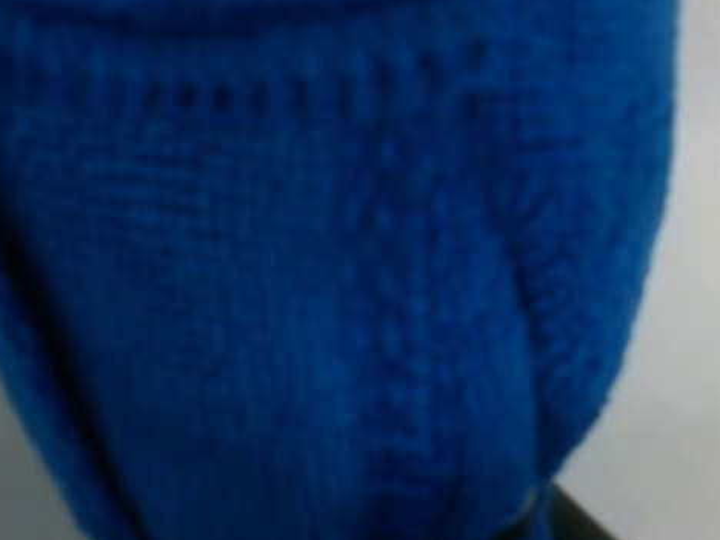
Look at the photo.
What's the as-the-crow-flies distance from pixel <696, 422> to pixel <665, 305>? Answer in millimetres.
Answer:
Close to 22 mm.
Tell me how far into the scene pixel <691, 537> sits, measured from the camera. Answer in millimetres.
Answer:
Estimated at 166 mm.
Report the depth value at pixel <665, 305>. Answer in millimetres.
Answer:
150 mm from the camera.
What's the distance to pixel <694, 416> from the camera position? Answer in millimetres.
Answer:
Maybe 157 mm.
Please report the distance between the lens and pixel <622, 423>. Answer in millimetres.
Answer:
It's about 157 mm away.
